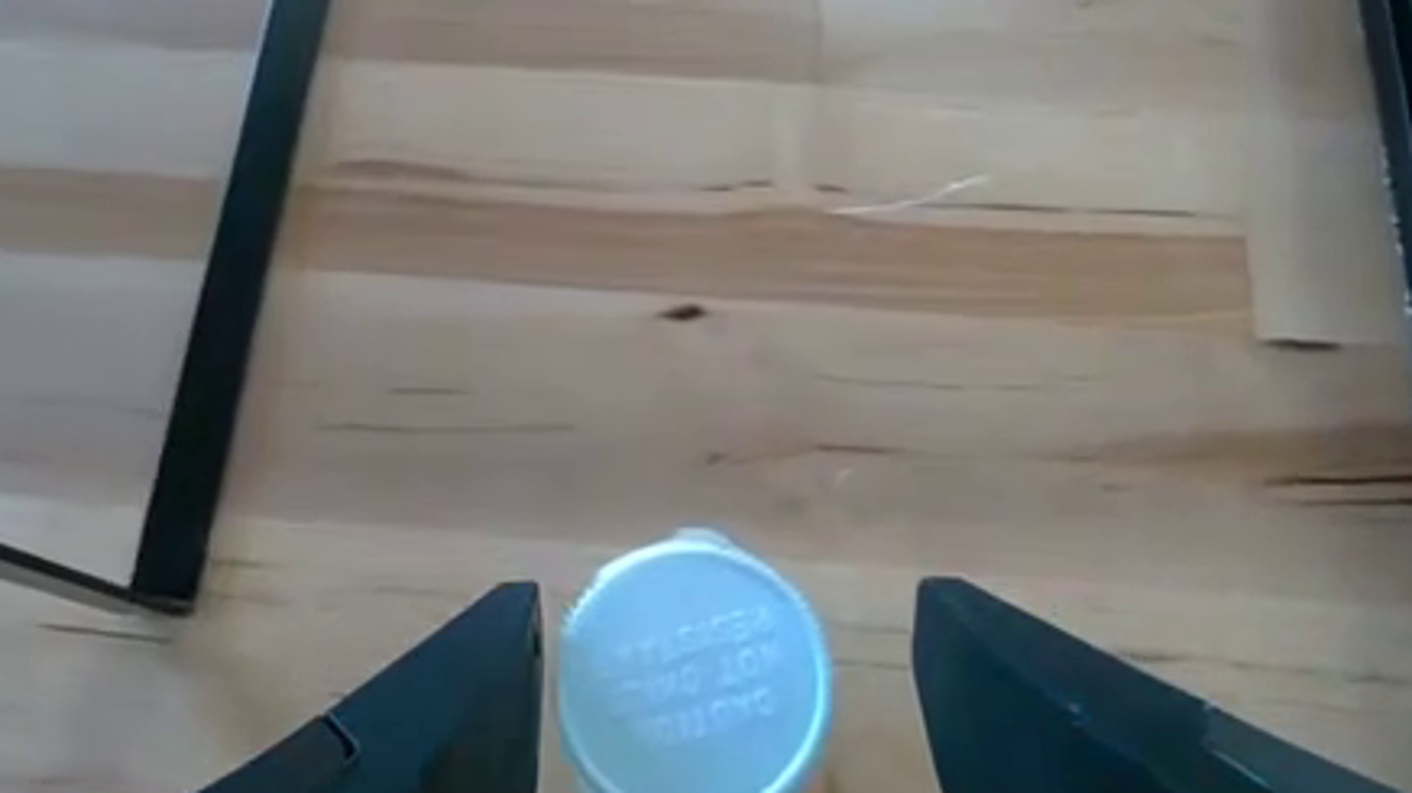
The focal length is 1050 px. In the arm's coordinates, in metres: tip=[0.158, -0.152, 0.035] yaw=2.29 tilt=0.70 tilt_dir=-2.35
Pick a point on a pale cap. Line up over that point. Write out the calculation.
Pale cap: at (694, 681)
Going straight down, the gripper lands at: (745, 620)
Offset right in the picture ≈ -0.006 m
Offset up in the picture ≈ -0.007 m
Picture right, in the arm's axes = (cos(yaw), sin(yaw)) = (cos(2.29), sin(2.29)) = (-0.659, 0.752)
Picture up, in the arm's axes = (-sin(yaw), cos(yaw)) = (-0.752, -0.659)
Move = offset right × picture right + offset up × picture up = -0.006 × (-0.659, 0.752) + (-0.007) × (-0.752, -0.659) = (0.009, 0.000) m
Target = tip + move = (0.158, -0.152) + (0.009, 0.000) = (0.167, -0.152) m
Length of the move = √(0.009² + 0.000²) = 0.009 m
Lined up already (within 0.02 m)? 0.009 < 0.02, so yes
